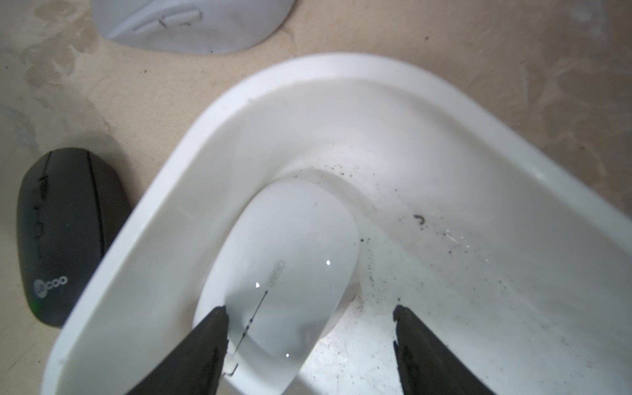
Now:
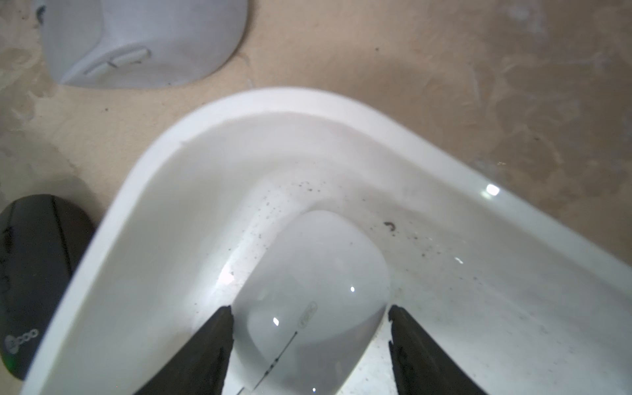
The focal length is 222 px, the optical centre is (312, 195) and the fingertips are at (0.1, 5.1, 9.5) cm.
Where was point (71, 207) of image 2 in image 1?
[104, 164]
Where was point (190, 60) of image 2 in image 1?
[238, 28]
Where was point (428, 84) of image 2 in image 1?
[476, 79]
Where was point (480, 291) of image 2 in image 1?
[503, 294]
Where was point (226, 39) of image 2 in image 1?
[276, 10]
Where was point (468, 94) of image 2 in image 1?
[516, 95]
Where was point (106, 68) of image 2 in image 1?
[156, 26]
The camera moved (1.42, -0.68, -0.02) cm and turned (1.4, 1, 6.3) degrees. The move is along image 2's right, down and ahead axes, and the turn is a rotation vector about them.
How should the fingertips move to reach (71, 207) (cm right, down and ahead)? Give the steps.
Match in image 1: (104, 164)
Lens distortion: small
Corrected for the turn = (104, 164) rotated by (-1.4, -1, -6.3) degrees = (95, 193)
Disparity in x = 95 - 71 = 24 px
Pixels from centre = 95 - 312 = -217 px
Depth = (focal length · move right - pixels from centre · move ahead) / disparity = (222 · 1.42 - (-217) · (-0.02)) / 24 = (315.24 - 4.34) / 24 = 310.9 / 24 = 13.0 cm
Right of the camera = (x - centre x) · depth / focal length = (71 - 312) · 13.0 / 222 = -14.1 cm
Down from the camera = (y - centre y) · depth / focal length = (207 - 195) · 13.0 / 222 = 0.7 cm
Offset = (right, down, depth) - fingertips = (-14.1, 0.7, 13.0) - (0.1, 5.1, 9.5) = (-14.2, -4.4, 3.5) cm
Between the fingers? no
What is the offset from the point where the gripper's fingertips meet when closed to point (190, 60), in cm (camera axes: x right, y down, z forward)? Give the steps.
Match in image 1: (238, 28)
Lens distortion: small
Corrected for the turn = (238, 28) rotated by (-1.4, -1, -6.3) degrees = (218, 44)
Disparity in x = 218 - 190 = 28 px
Pixels from centre = 218 - 312 = -94 px
Depth = (focal length · move right - pixels from centre · move ahead) / disparity = (222 · 1.42 - (-94) · (-0.02)) / 28 = (315.24 - 1.88) / 28 = 313.36 / 28 = 11.2 cm
Right of the camera ≈ -6.1 cm
Down from the camera ≈ -6.4 cm
Offset = (right, down, depth) - fingertips = (-6.1, -6.4, 11.2) - (0.1, 5.1, 9.5) = (-6.2, -11.5, 1.7) cm
Between the fingers? no
